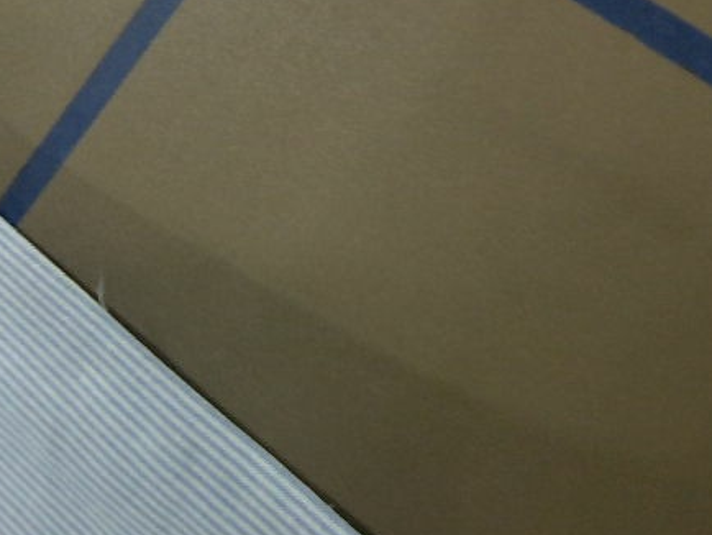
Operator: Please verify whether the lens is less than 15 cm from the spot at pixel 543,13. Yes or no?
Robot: no
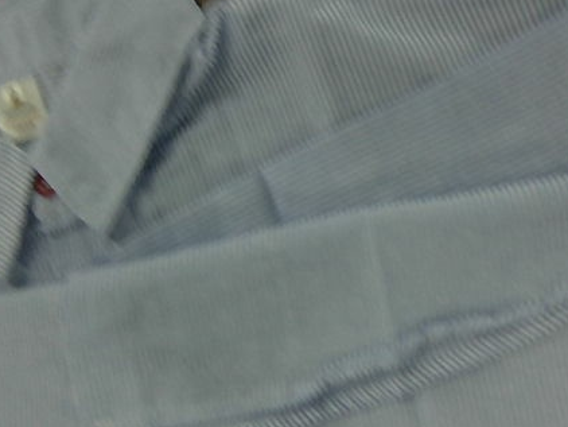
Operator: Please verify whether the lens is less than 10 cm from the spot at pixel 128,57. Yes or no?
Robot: no
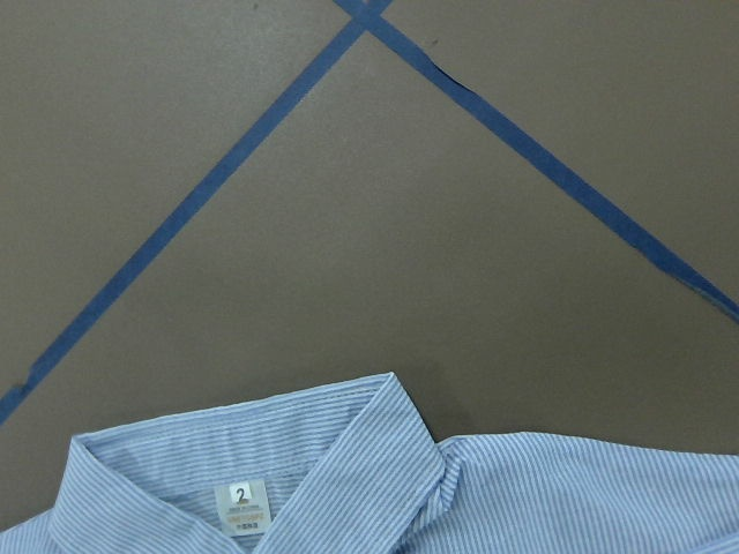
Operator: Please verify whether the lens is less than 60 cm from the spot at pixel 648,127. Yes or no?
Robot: yes
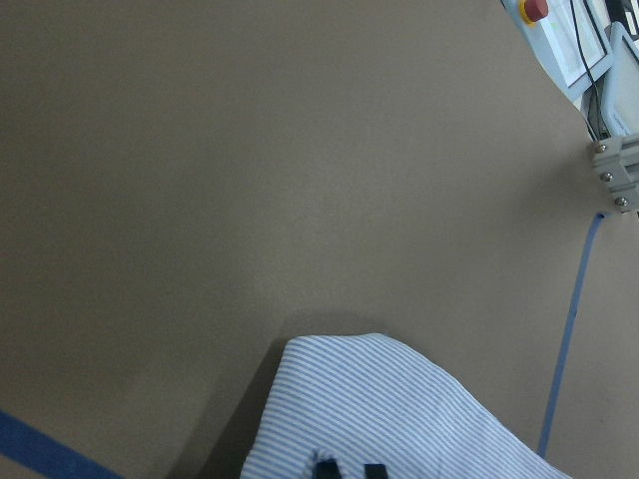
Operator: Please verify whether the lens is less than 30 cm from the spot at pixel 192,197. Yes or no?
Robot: yes
